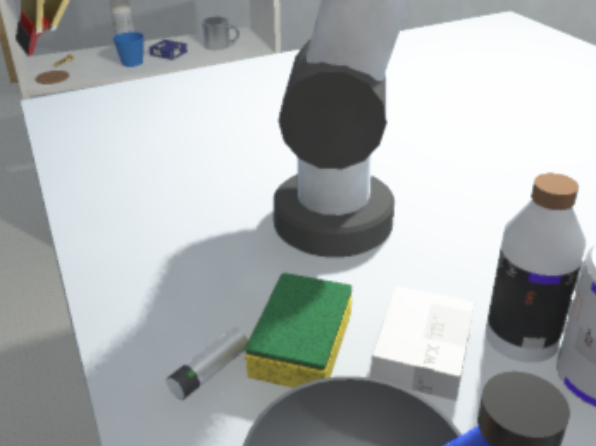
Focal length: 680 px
<question>Say how far the spot at 12,271 is from the spot at 395,11. Report lengths in cm. Roughly is fine.</question>
<answer>175 centimetres</answer>
<question>From where this photo was taken, how far away is the spot at 450,271? Report lengths in cm. Roughly is fine.</question>
<answer>64 centimetres</answer>
<question>Tell me which of the spot at 395,11 and the spot at 397,192 is more distant from the lens.</question>
<answer>the spot at 397,192</answer>
<question>Say the depth of the spot at 12,271. Report lengths in cm. Roughly is fine.</question>
<answer>200 centimetres</answer>
<question>Estimate the depth separation of the spot at 521,74 relative to the spot at 353,55. Report lengths in cm. Roughly is fine.</question>
<answer>45 centimetres</answer>
<question>What's the distance to the spot at 37,286 from the camera position? Report lengths in cm. Roughly is fine.</question>
<answer>194 centimetres</answer>
